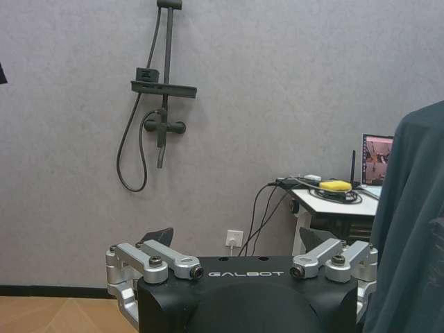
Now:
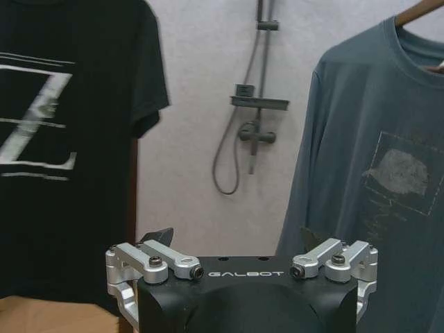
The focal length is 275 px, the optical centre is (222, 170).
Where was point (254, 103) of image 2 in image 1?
[159, 89]
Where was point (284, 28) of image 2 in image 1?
[188, 9]
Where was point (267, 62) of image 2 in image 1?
[171, 44]
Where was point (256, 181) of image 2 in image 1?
[166, 175]
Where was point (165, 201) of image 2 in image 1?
[60, 205]
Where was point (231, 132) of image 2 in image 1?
[135, 122]
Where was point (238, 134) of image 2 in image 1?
[143, 125]
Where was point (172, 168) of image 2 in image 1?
[66, 166]
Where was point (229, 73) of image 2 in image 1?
[129, 55]
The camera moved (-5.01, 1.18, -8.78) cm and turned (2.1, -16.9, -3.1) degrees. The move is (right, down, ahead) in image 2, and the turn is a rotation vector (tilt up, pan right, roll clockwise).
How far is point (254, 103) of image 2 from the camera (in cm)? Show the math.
Same point in image 1: (159, 89)
Lens distortion: small
With the camera's turn undone = (159, 89) rotated by (-2.1, 16.9, 3.1) degrees = (245, 100)
Disparity in x = 245 - 254 = -9 px, too small to triangulate
Depth by eye ~ 129.0 cm
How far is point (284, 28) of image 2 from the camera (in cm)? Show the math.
Same point in image 1: (188, 9)
Lens distortion: small
With the camera's turn undone = (188, 9) rotated by (-2.1, 16.9, 3.1) degrees = (278, 21)
Disparity in y = 21 - 28 = -7 px, too small to triangulate
Depth by eye ~ 132.1 cm
